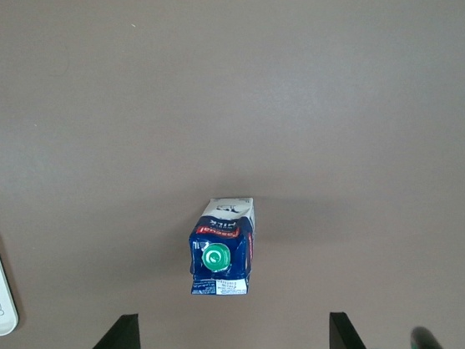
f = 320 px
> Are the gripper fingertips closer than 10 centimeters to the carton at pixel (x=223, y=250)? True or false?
False
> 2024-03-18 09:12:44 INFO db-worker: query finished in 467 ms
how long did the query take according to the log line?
467 ms
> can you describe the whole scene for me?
it's a mostly empty, plain grayish-beige surface with a small packaged item near the middle. part of a white object pokes in at the left edge, and dark gripper parts show along the bottom. soft shadows fall on both sides of the package.
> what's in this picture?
a small blue and white package with a green circle on it sits on a plain grayish-beige surface, with dark gripper fingers at the bottom edge.
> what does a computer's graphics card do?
it handles the work of drawing images and video for the screen.
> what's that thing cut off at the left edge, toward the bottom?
it's part of a white object with a rounded corner, but too little shows to say what it is.
